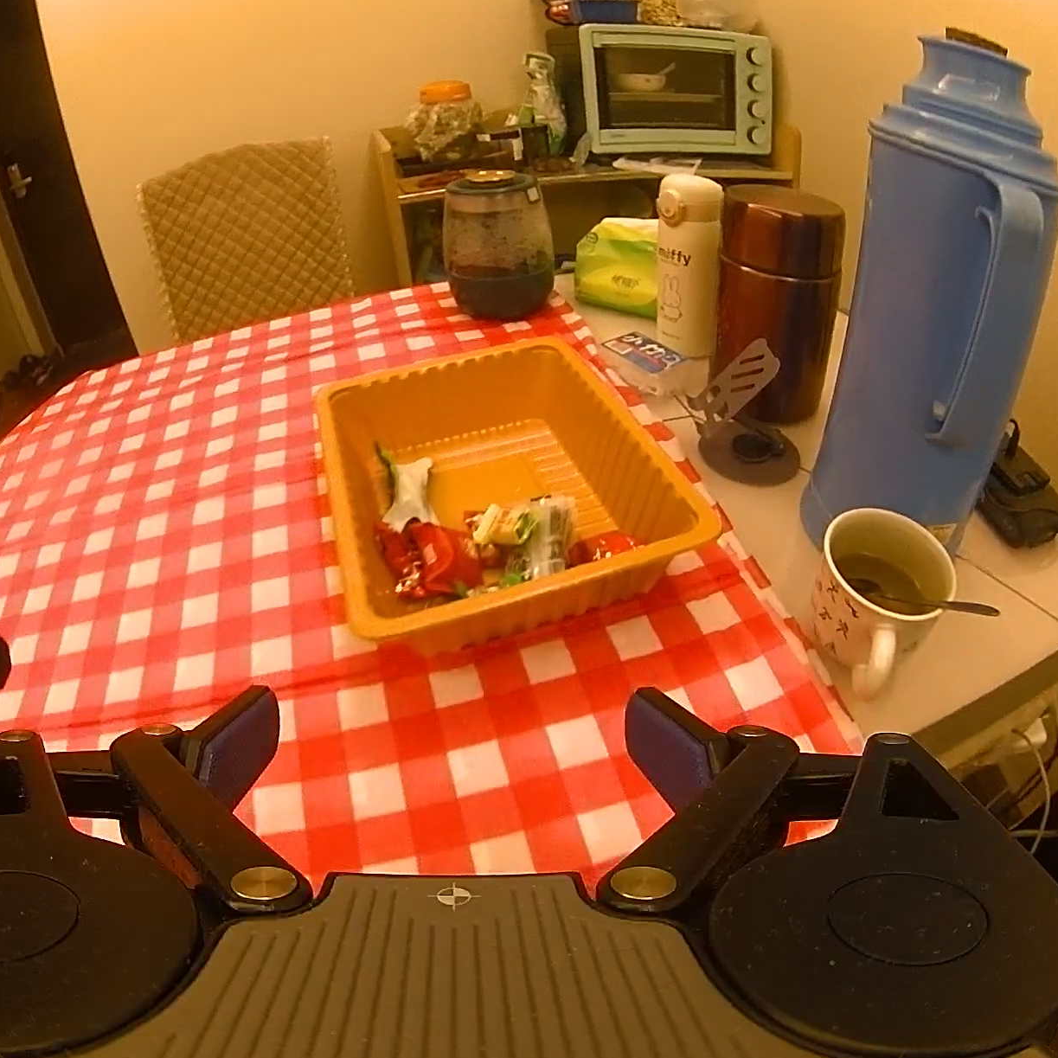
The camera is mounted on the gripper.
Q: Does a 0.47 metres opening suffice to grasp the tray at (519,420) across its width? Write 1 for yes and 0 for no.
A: 1
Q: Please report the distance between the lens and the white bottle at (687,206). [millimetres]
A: Around 504 millimetres.
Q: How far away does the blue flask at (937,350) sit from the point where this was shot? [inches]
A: Around 10.4 inches.
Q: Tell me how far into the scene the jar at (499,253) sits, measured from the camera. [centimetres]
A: Around 64.9 centimetres.
